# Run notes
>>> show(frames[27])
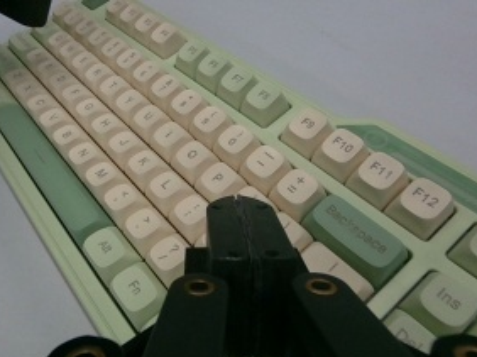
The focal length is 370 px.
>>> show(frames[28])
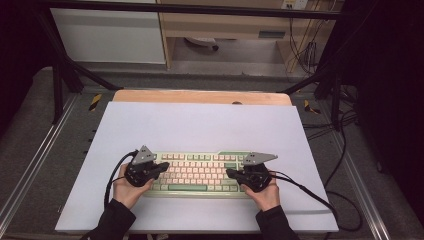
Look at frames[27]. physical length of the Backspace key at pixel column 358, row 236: 3.6cm
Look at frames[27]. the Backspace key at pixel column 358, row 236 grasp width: 1.7cm
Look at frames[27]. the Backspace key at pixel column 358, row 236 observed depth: 13.3cm
